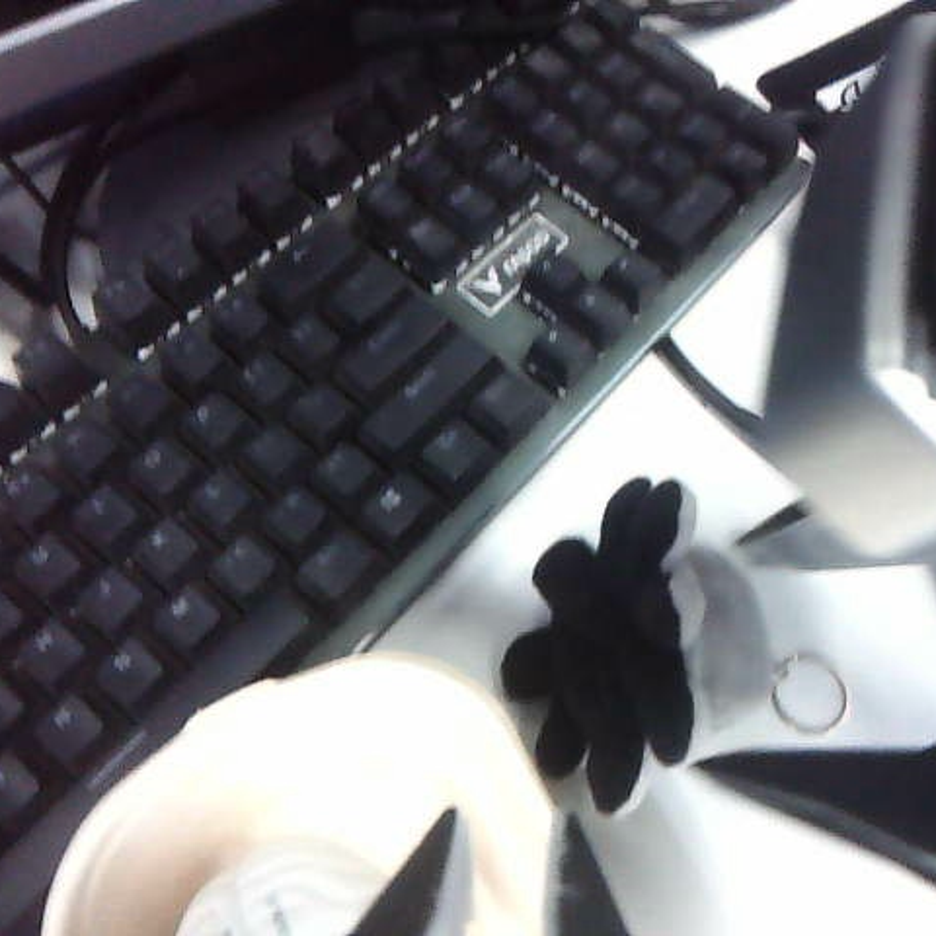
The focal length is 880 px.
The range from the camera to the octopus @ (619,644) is 24cm.
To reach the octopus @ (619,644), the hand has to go right.
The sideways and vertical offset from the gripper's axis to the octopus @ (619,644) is 1cm to the right and 8cm down.
